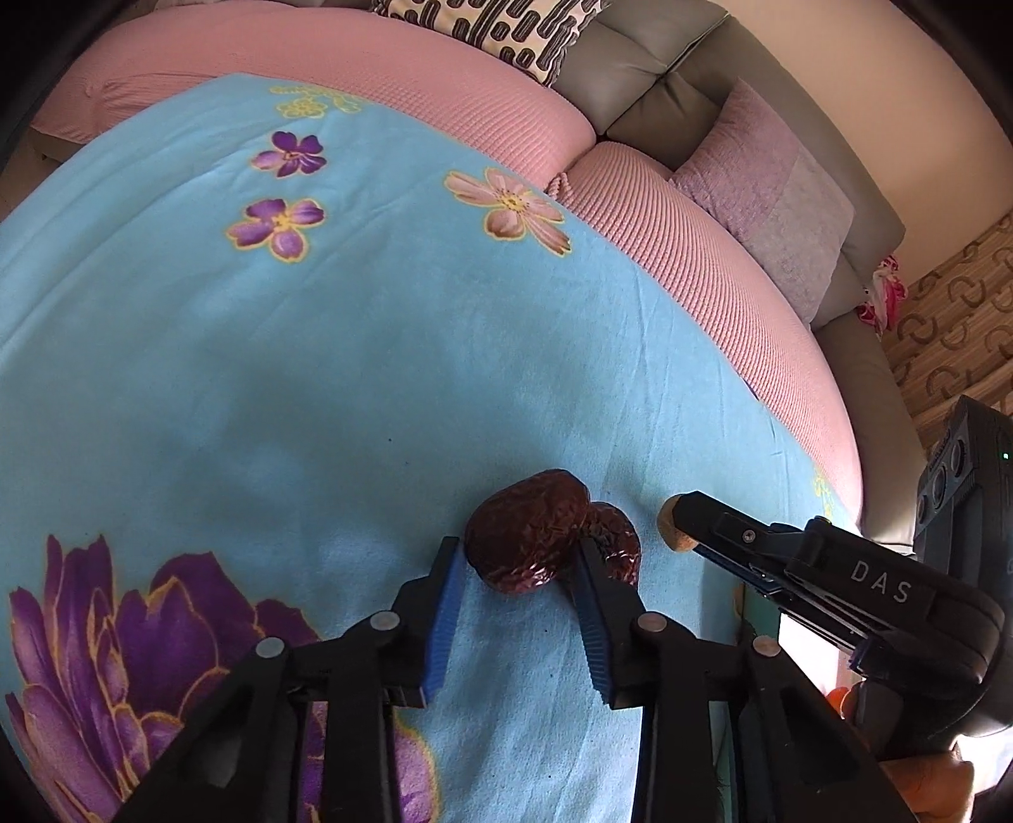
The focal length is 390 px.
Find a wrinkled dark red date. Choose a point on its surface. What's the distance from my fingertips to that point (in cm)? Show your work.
Where the fingertips would meet: pixel (512, 547), depth ≈ 13.1 cm
Wrinkled dark red date: pixel (525, 539), depth ≈ 11.0 cm
Ahead = object depth - fingertip depth = 11.0 - 13.1 = -2.1 cm
Right of the fingertips ≈ 0.4 cm
Down from the fingertips ≈ -0.8 cm
Total distance = sqrt(ahead^2 + right^2 + down^2) = sqrt((-2.1)^2 + 0.4^2 + (-0.8)^2) = 2.3 cm
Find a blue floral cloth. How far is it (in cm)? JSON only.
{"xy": [316, 380], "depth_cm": 11.6}
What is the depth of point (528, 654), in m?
0.122
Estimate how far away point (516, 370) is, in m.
0.162
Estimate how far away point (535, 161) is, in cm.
31.3
